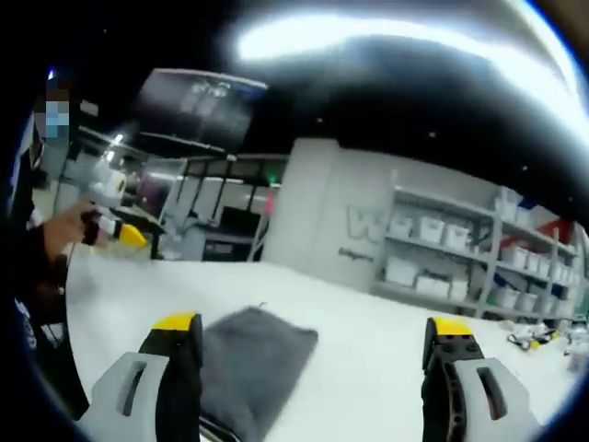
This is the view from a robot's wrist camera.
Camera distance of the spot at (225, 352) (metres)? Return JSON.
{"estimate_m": 0.2}

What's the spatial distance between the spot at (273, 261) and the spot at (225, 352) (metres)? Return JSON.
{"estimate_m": 2.7}

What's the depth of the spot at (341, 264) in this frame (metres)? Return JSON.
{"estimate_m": 2.7}

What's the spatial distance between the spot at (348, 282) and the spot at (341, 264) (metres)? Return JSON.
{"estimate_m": 0.3}

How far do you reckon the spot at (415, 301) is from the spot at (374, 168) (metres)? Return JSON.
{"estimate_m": 2.0}

